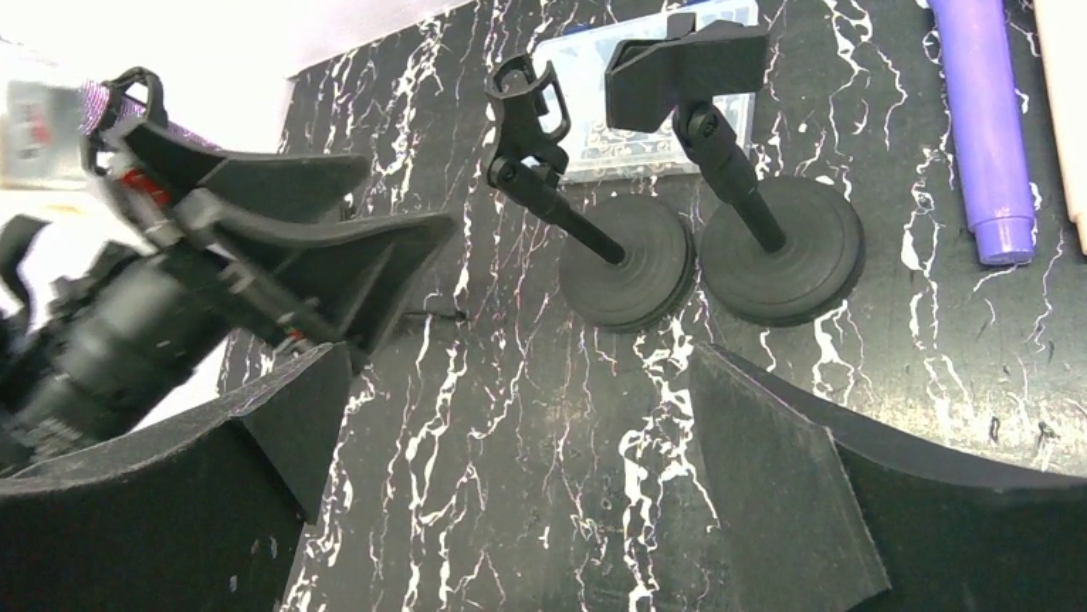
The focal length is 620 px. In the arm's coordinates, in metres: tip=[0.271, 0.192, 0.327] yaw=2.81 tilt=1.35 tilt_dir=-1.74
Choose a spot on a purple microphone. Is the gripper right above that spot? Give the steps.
Purple microphone: at (972, 80)
Where the gripper would land: (797, 476)
Error right in the picture ≈ 0.150 m
Error up in the picture ≈ 0.217 m
Picture right, in the arm's axes = (cos(yaw), sin(yaw)) = (cos(2.81), sin(2.81)) = (-0.946, 0.326)
Picture up, in the arm's axes = (-sin(yaw), cos(yaw)) = (-0.326, -0.946)
Move = error right × picture right + error up × picture up = 0.150 × (-0.946, 0.326) + 0.217 × (-0.326, -0.946) = (-0.213, -0.156) m
Target = tip + move = (0.271, 0.192) + (-0.213, -0.156) = (0.058, 0.036) m
Distance to move = √((-0.213)² + (-0.156)²) = 0.264 m
Lined up (within 0.02 m)? 0.264 ≥ 0.02, so no
